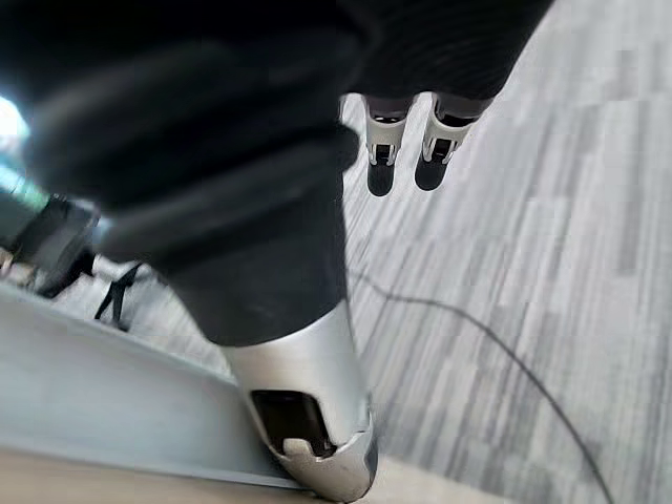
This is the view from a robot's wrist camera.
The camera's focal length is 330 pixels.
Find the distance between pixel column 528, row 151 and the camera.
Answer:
90.0 centimetres
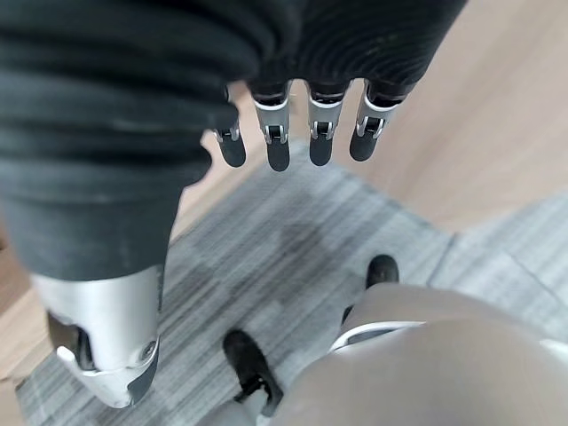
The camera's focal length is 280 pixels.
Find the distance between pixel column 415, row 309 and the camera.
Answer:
23.5 centimetres
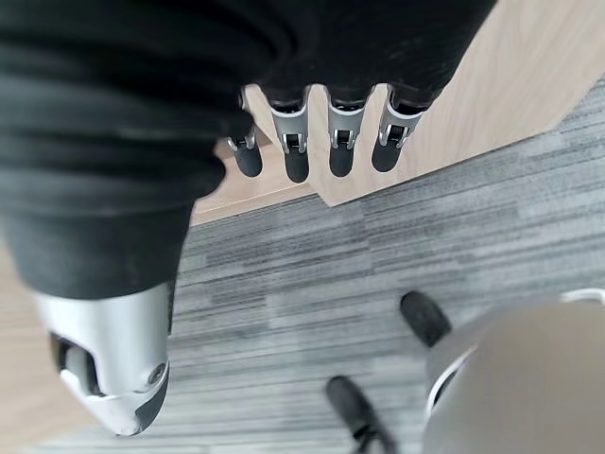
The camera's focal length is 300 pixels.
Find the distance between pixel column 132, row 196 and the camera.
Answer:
6.0 centimetres
